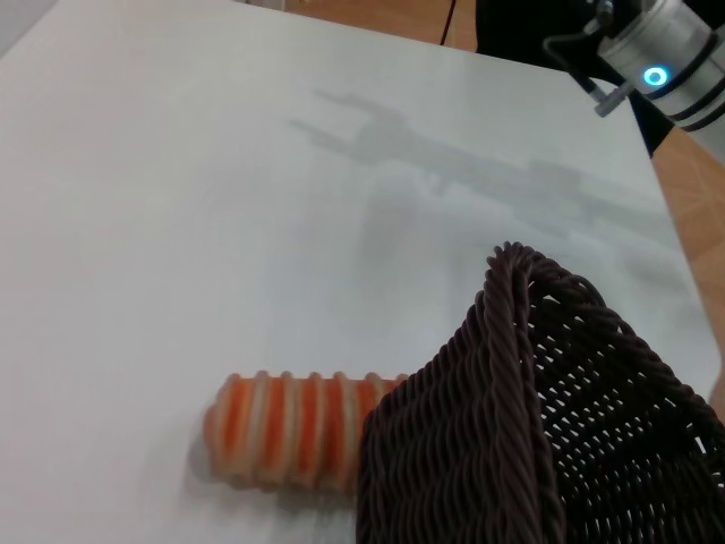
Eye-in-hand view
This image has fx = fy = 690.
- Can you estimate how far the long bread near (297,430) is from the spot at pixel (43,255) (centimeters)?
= 21.6
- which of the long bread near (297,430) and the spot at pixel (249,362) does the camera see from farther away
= spot at pixel (249,362)
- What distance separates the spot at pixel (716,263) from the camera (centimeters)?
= 152.6
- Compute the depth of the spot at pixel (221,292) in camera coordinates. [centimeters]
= 45.8
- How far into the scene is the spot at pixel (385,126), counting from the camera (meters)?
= 0.623
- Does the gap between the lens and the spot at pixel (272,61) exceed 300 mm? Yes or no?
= yes
